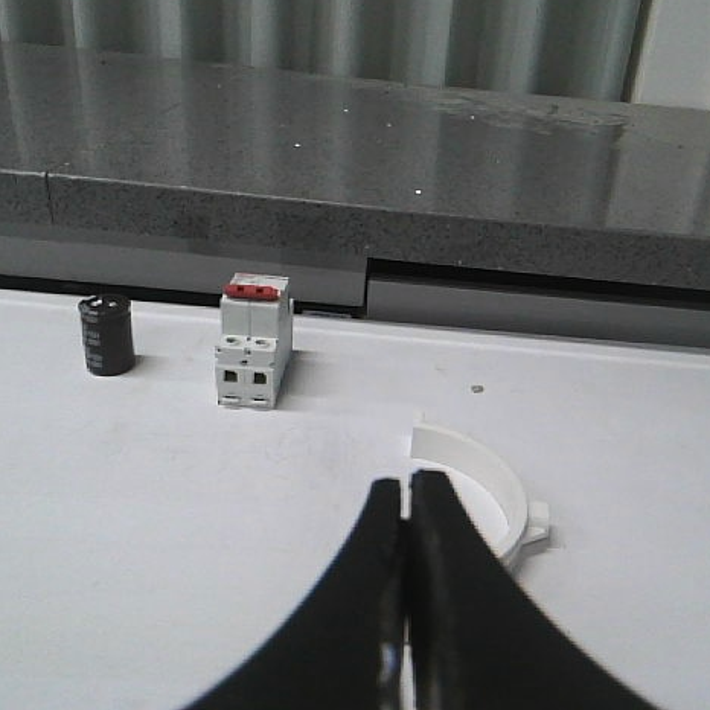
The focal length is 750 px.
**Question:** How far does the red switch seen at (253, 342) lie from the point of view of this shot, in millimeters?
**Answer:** ~457 mm

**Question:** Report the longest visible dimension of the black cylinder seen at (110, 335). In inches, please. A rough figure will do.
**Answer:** ~2 in

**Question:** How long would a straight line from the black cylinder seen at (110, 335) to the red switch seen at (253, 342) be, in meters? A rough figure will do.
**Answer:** ~0.09 m

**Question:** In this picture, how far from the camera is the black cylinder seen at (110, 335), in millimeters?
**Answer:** ~471 mm

